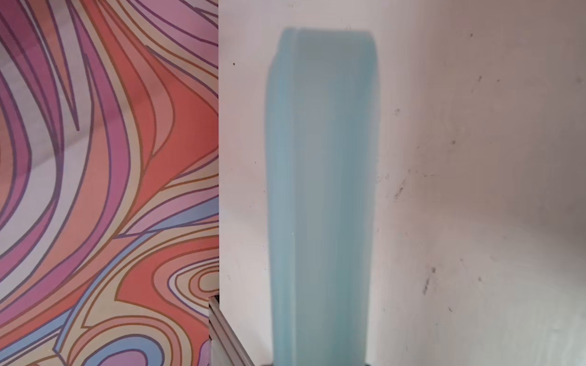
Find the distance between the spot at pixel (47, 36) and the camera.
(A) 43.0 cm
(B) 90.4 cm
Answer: (A) 43.0 cm
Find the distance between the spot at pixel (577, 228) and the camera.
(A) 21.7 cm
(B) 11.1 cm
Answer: (B) 11.1 cm
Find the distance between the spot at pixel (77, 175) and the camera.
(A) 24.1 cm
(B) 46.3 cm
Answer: (B) 46.3 cm
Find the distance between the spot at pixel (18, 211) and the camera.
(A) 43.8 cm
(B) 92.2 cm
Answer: (A) 43.8 cm
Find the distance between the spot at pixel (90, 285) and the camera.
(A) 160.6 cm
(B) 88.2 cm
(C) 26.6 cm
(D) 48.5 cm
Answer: (D) 48.5 cm
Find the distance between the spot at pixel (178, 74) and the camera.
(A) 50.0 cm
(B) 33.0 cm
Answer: (A) 50.0 cm
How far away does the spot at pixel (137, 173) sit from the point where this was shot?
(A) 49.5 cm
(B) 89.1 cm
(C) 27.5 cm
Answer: (A) 49.5 cm
